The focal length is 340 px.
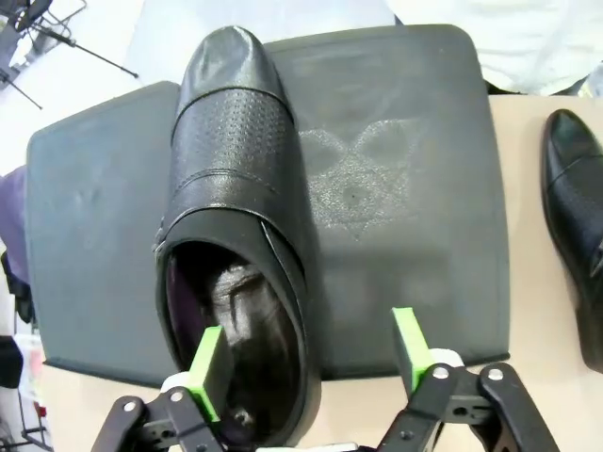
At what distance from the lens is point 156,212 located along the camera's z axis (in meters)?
0.24

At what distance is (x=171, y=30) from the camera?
55.86 inches

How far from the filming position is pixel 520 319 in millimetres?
260

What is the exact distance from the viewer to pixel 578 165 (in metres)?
0.25

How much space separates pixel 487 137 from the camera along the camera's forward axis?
0.669 feet

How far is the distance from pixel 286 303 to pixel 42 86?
254.5cm

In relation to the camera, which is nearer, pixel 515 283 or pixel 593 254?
pixel 593 254

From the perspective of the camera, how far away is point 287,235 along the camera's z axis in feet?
0.47

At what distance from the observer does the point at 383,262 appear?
0.22 m

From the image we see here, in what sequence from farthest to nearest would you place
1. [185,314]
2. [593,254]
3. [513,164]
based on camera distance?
[513,164]
[593,254]
[185,314]

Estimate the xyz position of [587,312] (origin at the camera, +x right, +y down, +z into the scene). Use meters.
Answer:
(0.255, 0.072, 0.226)

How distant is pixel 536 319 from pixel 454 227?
0.15 m

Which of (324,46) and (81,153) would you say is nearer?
(324,46)

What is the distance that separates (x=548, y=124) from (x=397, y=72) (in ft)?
0.69

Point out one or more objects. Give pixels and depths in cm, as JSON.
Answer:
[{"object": "black stand", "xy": [396, 188], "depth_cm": 21.6}]

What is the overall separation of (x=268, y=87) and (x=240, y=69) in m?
0.02

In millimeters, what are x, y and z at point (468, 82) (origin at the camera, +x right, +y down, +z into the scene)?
(115, -105, 204)

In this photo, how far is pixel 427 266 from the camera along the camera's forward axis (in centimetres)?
21.3
